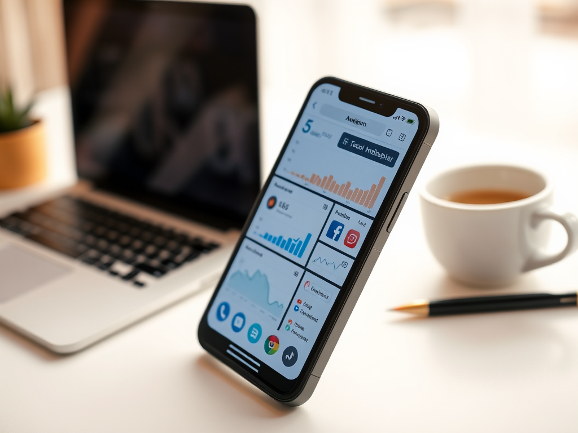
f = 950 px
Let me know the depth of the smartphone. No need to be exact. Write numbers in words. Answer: forty-three centimetres
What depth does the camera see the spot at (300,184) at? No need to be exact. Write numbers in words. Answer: forty-four centimetres
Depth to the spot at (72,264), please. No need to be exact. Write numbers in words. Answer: fifty-four centimetres
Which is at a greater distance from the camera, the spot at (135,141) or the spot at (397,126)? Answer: the spot at (135,141)
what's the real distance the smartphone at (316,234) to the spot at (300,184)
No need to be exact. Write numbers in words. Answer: three centimetres
